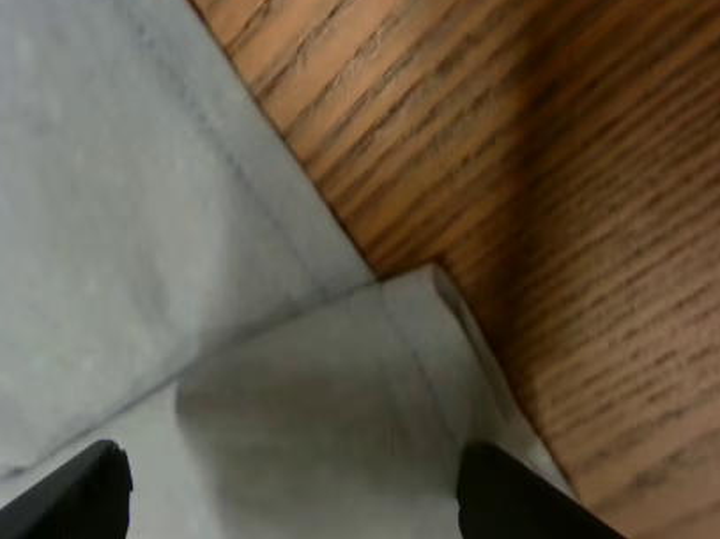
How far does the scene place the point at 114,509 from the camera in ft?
0.28

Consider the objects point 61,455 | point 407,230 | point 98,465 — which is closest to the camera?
point 98,465

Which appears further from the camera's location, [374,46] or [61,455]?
[61,455]

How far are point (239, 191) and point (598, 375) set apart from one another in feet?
0.23

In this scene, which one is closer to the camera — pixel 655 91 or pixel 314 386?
pixel 655 91

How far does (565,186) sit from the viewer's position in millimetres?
94

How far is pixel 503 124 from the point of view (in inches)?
3.60

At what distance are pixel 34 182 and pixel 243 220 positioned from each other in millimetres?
45

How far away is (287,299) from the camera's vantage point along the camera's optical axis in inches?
4.31

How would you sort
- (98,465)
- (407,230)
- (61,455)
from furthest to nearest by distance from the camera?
(61,455), (407,230), (98,465)

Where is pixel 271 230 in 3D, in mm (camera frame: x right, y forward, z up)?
(-16, 105, 7)

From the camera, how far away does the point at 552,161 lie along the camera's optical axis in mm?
92

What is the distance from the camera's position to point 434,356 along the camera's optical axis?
0.359 ft

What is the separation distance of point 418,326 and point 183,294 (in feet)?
0.15

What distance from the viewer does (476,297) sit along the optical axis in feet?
0.34

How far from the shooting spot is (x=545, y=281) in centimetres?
10.0

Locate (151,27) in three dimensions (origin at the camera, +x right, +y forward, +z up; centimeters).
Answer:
(-3.5, 9.3, 4.1)

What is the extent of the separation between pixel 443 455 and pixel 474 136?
0.208 feet

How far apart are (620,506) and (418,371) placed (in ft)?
0.15

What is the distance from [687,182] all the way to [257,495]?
4.14 inches

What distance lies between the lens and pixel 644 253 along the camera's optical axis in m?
0.10

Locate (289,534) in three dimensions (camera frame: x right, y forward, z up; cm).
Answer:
(-1.7, 13.4, -6.3)
